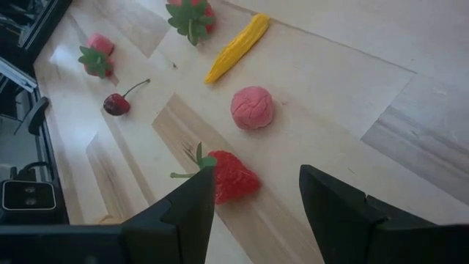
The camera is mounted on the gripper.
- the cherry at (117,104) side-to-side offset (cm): 13 left
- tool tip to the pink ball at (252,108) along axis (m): 0.04
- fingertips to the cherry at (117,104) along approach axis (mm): 141
